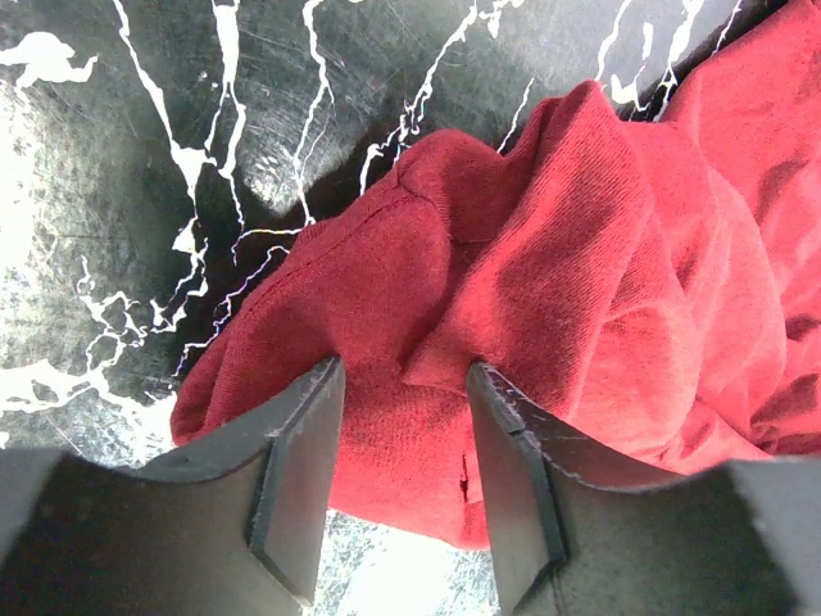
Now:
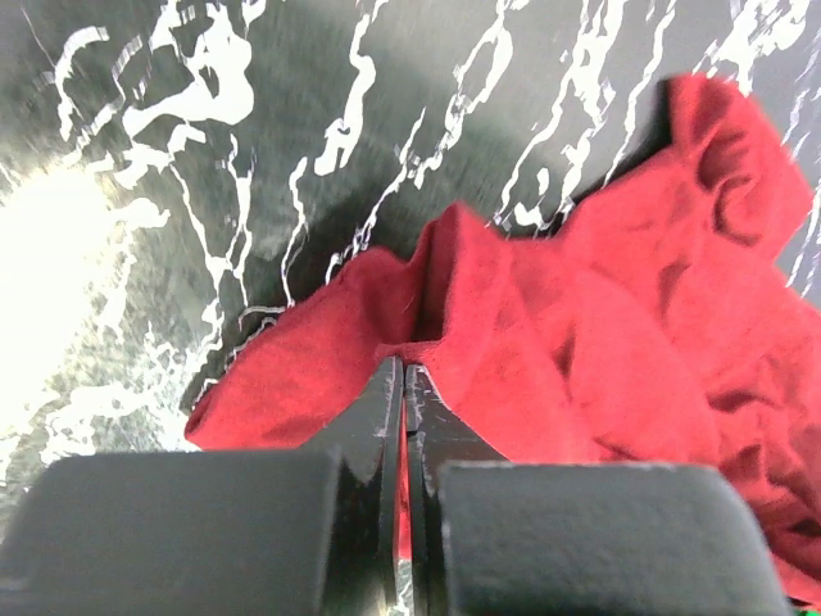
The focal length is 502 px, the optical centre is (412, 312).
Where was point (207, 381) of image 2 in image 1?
[189, 346]
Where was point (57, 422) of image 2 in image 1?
out of view
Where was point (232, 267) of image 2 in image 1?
[216, 161]
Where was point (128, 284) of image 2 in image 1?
[35, 190]
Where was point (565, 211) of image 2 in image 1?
[668, 84]
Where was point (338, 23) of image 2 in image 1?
out of view
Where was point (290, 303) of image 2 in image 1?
[309, 219]
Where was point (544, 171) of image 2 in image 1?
[648, 25]
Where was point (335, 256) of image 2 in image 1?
[374, 143]
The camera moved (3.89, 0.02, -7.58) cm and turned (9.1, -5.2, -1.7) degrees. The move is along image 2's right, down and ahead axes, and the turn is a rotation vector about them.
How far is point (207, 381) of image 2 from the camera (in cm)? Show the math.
In image 1: (189, 346)
Lens distortion: small
Corrected for the turn = (189, 346) rotated by (-9.1, 5.2, 1.7) degrees = (235, 419)
Shift in y = 419 - 381 = 38 px
Pixels from centre = 419 - 312 = 107 px
Depth = (focal length * move down - pixels from centre * move ahead) / shift = (502 * 0.02 - 107 * (-7.58)) / 38 = (10.04 - (-811.06)) / 38 = 821.1 / 38 = 21.6 cm
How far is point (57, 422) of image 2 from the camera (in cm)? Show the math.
In image 1: out of view, so can't triangulate
Depth: about 19.8 cm
